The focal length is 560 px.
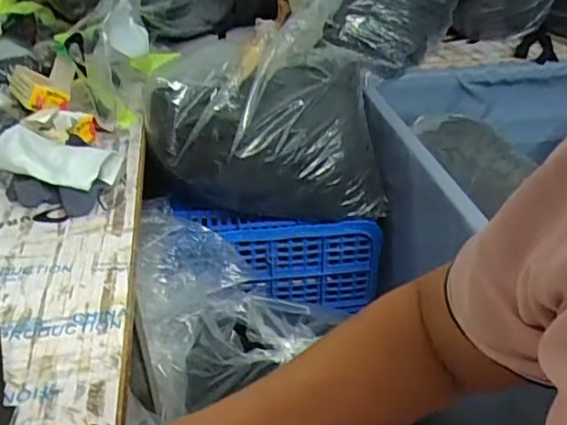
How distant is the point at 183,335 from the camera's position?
0.89 meters

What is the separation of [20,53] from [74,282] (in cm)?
68.5

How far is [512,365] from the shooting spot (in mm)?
299

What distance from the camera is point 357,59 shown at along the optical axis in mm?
1115

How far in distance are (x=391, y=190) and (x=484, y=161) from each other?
7.49 inches

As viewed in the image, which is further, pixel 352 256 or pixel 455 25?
pixel 455 25

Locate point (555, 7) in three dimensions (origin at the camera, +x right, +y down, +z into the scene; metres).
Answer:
(0.681, -0.512, 1.390)

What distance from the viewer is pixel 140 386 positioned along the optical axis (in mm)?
745

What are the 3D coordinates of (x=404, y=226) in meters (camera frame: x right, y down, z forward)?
(0.224, 0.026, 1.028)

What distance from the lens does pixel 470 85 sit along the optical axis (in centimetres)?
125.6

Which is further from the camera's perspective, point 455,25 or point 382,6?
point 455,25

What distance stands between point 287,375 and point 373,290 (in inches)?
29.28

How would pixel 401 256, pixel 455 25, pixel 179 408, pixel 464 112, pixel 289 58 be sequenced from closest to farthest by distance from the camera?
1. pixel 179 408
2. pixel 289 58
3. pixel 401 256
4. pixel 464 112
5. pixel 455 25

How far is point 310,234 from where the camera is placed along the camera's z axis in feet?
3.28

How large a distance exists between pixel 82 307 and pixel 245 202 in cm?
41.9

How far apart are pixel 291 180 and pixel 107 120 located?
31.4 centimetres

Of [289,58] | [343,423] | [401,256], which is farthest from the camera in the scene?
[401,256]

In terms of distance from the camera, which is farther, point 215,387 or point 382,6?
point 382,6

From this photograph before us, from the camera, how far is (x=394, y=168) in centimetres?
98.0

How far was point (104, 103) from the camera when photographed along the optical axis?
3.007 ft

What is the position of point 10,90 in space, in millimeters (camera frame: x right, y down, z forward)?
(-463, -207, 943)

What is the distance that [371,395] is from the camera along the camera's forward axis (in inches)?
14.83

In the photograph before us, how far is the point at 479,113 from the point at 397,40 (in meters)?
0.26
